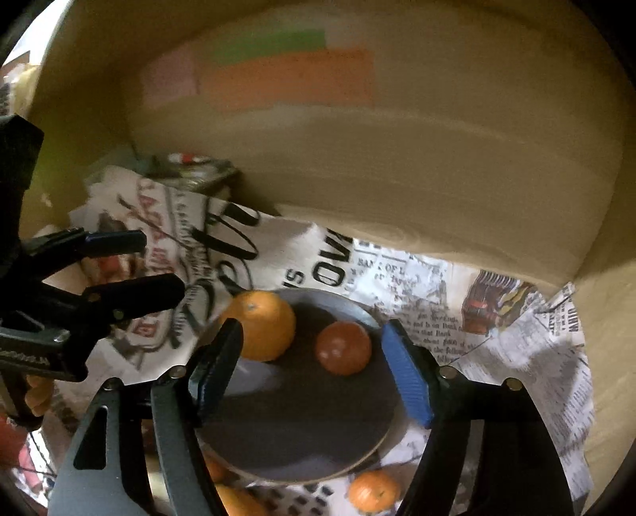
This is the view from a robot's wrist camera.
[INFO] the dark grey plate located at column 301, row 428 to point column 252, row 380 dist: 65 mm.
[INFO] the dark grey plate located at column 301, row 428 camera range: 167 mm.
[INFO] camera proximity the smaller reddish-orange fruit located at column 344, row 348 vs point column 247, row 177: The smaller reddish-orange fruit located at column 344, row 348.
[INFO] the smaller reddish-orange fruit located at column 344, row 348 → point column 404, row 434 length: 96 mm.
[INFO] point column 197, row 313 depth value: 264 mm.
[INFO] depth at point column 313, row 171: 280 mm.
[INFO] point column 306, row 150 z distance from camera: 265 mm.
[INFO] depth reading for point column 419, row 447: 146 mm.
